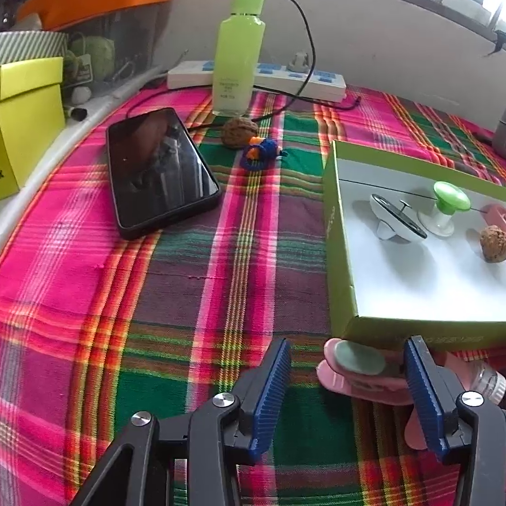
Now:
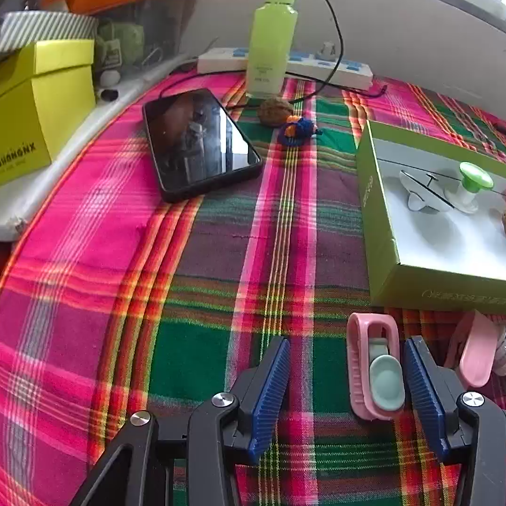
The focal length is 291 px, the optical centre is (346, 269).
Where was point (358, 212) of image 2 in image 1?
[322, 243]
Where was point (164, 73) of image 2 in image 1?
[135, 89]
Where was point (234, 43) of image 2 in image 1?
[204, 55]
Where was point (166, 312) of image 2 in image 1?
[125, 361]
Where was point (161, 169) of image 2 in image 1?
[118, 201]
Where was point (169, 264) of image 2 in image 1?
[126, 308]
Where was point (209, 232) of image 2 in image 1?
[165, 273]
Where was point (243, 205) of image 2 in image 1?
[199, 242]
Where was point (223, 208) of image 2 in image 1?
[180, 245]
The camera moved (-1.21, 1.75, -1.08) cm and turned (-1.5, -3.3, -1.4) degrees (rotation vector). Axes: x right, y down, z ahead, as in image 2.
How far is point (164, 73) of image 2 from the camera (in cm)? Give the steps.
Match in image 1: (135, 89)
Lens distortion: too large to triangulate
Estimated depth ~ 30.4 cm
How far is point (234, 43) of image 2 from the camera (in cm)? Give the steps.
Match in image 1: (204, 55)
Lens distortion: too large to triangulate
Estimated depth ~ 40.4 cm
